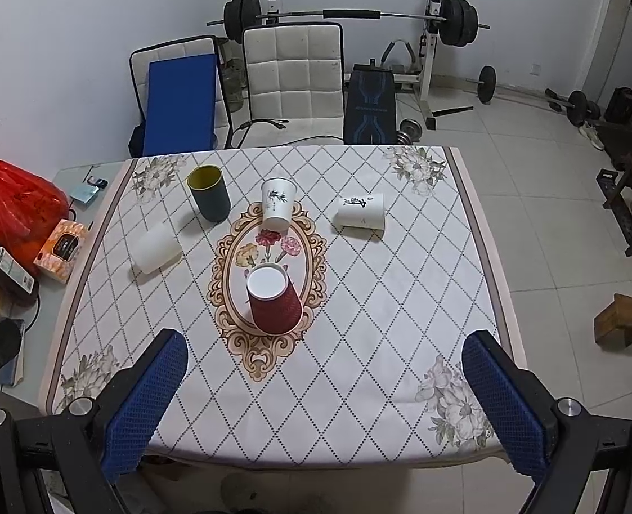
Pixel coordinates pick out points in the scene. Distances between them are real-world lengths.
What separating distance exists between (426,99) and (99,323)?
2.460 m

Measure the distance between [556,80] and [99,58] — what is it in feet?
11.322

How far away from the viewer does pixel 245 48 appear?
1178 mm

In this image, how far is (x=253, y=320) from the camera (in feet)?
1.879

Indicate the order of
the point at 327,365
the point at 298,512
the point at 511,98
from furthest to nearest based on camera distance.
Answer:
the point at 511,98
the point at 298,512
the point at 327,365

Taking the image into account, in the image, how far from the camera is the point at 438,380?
1.664ft

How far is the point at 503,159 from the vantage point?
2049 millimetres

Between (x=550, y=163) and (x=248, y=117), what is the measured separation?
211.5cm

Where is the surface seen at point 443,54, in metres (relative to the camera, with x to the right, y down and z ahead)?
(1.007, -1.570, 2.245)

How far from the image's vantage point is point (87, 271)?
620 mm

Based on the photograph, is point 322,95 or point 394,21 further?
point 394,21

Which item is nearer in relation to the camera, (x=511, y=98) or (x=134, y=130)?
(x=134, y=130)

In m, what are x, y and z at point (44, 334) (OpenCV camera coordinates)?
(-0.561, 0.173, 0.546)

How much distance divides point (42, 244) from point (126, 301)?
0.927 feet

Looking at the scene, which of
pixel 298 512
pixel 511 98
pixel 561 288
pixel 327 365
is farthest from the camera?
pixel 511 98

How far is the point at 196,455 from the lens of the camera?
1.468 feet

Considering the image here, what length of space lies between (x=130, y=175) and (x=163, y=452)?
0.654m

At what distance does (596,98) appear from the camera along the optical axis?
7.606ft

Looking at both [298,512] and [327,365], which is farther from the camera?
[298,512]

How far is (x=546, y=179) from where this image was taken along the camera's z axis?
1957 mm

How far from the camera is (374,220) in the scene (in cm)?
64.8

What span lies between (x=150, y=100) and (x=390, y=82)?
158.9cm

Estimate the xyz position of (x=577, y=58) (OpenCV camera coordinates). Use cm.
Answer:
(236.7, -173.2, 206.4)
